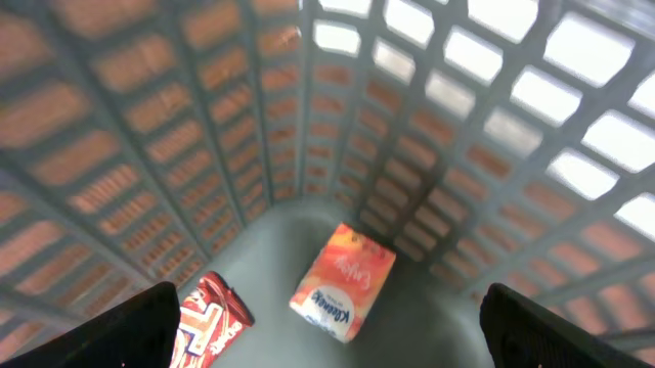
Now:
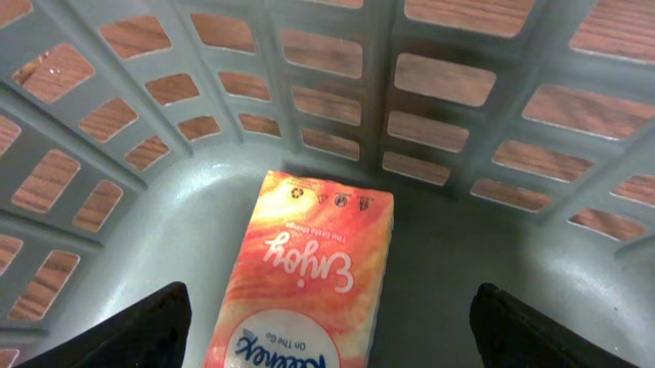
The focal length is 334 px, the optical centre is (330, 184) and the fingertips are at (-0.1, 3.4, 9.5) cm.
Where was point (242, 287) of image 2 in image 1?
[319, 272]
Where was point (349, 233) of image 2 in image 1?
[373, 266]
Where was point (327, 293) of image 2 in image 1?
[357, 287]
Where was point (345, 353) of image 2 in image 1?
[358, 314]
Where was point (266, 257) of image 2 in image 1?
[334, 262]
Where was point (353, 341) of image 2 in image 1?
[362, 311]
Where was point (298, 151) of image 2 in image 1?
[355, 218]
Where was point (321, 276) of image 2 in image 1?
[357, 279]
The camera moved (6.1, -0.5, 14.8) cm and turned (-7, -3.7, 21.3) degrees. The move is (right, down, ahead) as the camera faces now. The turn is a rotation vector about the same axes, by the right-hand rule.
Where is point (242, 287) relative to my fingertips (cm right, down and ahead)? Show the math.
Match in image 1: (319, 272)
Lens distortion: small
Without the rotation = (319, 272) rotated by (7, 3.7, -21.3) degrees = (365, 225)
Parallax in x = 365 - 242 = 123 px
Pixels from centre = 365 - 330 = 35 px
Depth = (focal length × move right - pixels from centre × move ahead) / parallax = (334 × 6.1 - 35 × 14.8) / 123 = (2037.4 - 518) / 123 = 1519.4 / 123 = 12.4 cm
Right of the camera = (x - centre x) × depth / focal length = (242 - 330) × 12.4 / 334 = -3.3 cm
Down from the camera = (y - centre y) × depth / focal length = (287 - 184) × 12.4 / 334 = 3.8 cm
From the fingertips = (right, down, depth) - fingertips = (-3.3, 3.8, 12.4) - (-0.1, 3.4, 9.5) = (-3.2, 0.4, 2.9) cm
Between the fingers? no
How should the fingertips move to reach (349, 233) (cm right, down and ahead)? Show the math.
Match in image 1: (373, 266)
Lens distortion: small
Without the rotation = (373, 266) rotated by (7, 3.7, -21.3) degrees = (413, 201)
Parallax in x = 413 - 349 = 64 px
Pixels from centre = 413 - 330 = 83 px
Depth = (focal length × move right - pixels from centre × move ahead) / parallax = (334 × 6.1 - 83 × 14.8) / 64 = (2037.4 - 1228.4) / 64 = 809 / 64 = 12.6 cm
Right of the camera = (x - centre x) × depth / focal length = (349 - 330) × 12.6 / 334 = 0.7 cm
Down from the camera = (y - centre y) × depth / focal length = (233 - 184) × 12.6 / 334 = 1.8 cm
From the fingertips = (right, down, depth) - fingertips = (0.7, 1.8, 12.6) - (-0.1, 3.4, 9.5) = (0.8, -1.6, 3.1) cm
Between the fingers? no
